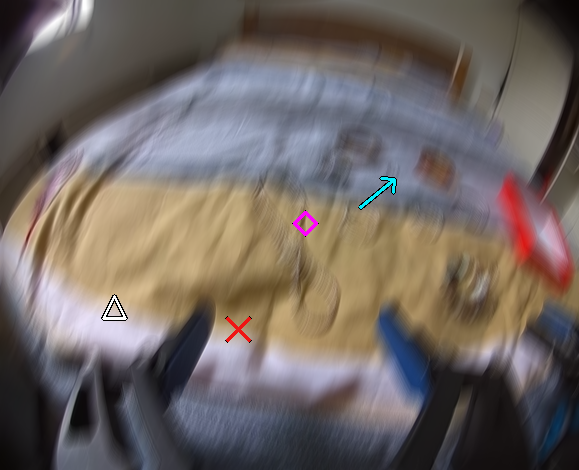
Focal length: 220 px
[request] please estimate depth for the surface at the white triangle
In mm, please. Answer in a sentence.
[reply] Looking through the camera, the surface at the white triangle is about 146 millimetres away.
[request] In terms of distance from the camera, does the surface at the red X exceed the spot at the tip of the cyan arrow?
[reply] no
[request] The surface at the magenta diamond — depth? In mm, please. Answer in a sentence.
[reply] The estimated depth of the surface at the magenta diamond from the camera is 214 millimetres.
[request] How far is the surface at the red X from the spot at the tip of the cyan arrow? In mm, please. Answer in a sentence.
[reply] A straight line from the surface at the red X to the spot at the tip of the cyan arrow would be 273 millimetres long.
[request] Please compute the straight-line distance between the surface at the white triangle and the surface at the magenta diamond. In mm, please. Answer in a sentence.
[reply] The surface at the white triangle and the surface at the magenta diamond sit about 199 millimetres from each other.
